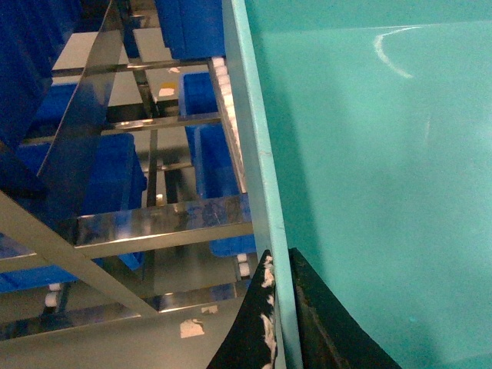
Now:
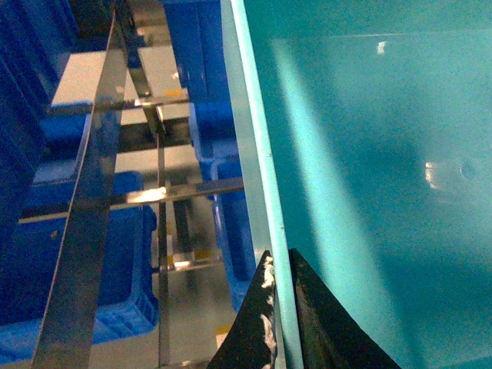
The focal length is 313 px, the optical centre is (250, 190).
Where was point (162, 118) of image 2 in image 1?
[156, 100]
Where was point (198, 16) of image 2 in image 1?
out of view
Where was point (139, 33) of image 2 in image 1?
[134, 15]
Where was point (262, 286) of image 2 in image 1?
on the gripper
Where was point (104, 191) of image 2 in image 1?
[97, 120]
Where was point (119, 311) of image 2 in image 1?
hidden
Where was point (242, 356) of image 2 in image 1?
on the gripper
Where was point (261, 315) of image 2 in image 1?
on the gripper
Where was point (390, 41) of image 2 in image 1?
out of view
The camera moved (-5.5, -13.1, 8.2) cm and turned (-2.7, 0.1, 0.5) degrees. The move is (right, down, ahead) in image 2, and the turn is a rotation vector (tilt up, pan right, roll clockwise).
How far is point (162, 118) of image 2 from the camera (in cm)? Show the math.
Match in image 1: (156, 100)
Lens distortion: small
Without the rotation = (156, 100) rotated by (2.7, -0.1, -0.5) degrees = (153, 85)
Shift in y = 85 - 118 = -33 px
Pixels from centre = 85 - 190 = -105 px
Depth = (focal length × move down - pixels from centre × move ahead) / shift = (313 × (-13.1) - (-105) × 8.2) / (-33) = (-4100.3 - (-861)) / (-33) = -3239.3 / (-33) = 98.2 cm
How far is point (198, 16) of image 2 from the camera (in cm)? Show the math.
Match in image 1: out of view, so can't triangulate
Depth by eye ≈ 39.3 cm
